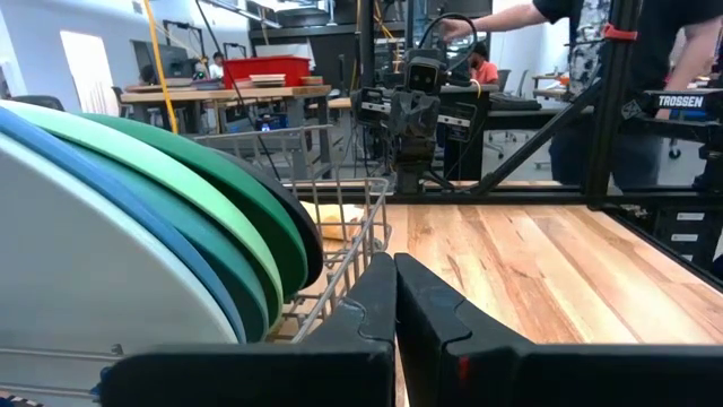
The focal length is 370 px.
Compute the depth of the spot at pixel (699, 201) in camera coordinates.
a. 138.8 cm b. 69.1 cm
b.
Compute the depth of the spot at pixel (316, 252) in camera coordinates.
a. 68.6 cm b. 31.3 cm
b.
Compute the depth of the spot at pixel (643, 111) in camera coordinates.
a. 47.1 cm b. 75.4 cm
b.
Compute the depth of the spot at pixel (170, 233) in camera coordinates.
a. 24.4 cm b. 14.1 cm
b.
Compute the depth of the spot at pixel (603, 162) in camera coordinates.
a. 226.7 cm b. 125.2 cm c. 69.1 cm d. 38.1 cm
c.
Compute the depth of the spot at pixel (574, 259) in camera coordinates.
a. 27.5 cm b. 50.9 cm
b.
